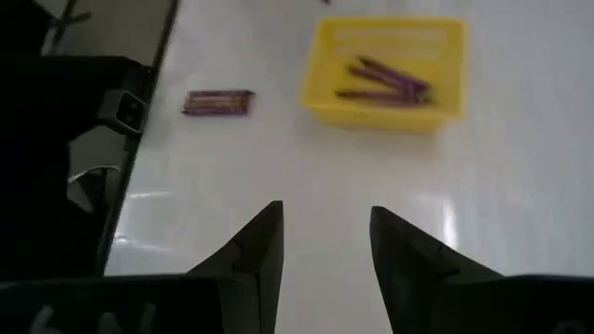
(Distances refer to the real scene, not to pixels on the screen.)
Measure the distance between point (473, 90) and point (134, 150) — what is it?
418 millimetres

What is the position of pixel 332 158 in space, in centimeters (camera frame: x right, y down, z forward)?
(3.5, -1.2, 33.4)

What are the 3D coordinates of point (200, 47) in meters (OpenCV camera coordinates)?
(-0.145, -0.175, 0.431)

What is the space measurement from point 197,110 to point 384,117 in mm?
233

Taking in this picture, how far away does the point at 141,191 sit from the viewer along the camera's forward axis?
0.371m

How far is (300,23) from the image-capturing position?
40.8 centimetres

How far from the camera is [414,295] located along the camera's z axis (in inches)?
2.99

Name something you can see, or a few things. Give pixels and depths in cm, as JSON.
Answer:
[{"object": "yellow tray", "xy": [385, 109], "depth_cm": 28.1}]

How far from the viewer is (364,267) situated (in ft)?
0.950

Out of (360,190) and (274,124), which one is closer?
(360,190)

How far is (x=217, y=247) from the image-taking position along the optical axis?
0.327 m

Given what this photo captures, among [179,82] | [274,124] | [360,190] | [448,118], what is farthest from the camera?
[179,82]

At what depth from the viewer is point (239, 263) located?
6.3cm

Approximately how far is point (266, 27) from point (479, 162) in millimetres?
319

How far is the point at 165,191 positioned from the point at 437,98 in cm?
33.1

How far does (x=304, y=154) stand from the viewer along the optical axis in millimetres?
342

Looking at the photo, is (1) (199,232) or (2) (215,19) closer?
(1) (199,232)

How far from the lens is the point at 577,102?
0.300 meters
